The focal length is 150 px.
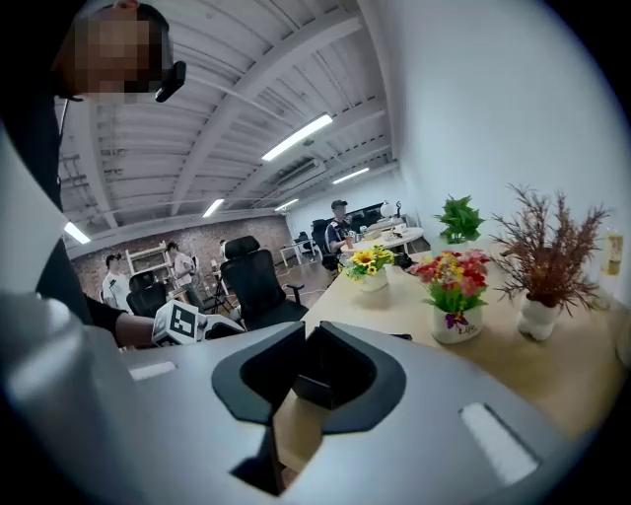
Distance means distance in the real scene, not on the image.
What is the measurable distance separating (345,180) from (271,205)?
8.820ft

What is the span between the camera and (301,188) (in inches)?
186.13

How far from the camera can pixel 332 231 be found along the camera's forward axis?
2.142 metres

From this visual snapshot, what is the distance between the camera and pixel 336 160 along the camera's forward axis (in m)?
4.022

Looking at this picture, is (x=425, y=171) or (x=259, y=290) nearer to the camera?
(x=259, y=290)

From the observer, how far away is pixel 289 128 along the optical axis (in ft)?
7.562

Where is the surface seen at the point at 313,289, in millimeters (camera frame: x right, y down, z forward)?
(-46, 769, 2780)

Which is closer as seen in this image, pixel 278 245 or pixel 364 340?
pixel 364 340

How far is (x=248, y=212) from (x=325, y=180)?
2817 millimetres

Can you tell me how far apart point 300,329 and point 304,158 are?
4.210 m

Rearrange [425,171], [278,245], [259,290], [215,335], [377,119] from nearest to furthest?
1. [215,335]
2. [259,290]
3. [425,171]
4. [377,119]
5. [278,245]

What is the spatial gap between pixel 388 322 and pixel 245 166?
390.4 cm

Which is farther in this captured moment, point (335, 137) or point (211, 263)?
point (211, 263)

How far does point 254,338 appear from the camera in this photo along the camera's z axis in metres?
0.073

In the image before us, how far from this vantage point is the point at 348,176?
4556 millimetres

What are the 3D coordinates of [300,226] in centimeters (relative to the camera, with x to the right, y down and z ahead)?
(-51.5, -77.3, 496.6)

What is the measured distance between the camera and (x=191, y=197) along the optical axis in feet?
10.484

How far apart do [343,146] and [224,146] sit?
2.876 meters

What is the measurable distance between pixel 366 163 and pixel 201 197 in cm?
515.8

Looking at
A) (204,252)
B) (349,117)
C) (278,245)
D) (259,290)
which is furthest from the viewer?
(278,245)

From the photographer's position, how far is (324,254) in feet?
7.585

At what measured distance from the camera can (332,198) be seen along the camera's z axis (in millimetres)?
4843

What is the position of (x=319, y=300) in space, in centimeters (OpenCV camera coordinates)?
(2.0, 22.8, 64.2)
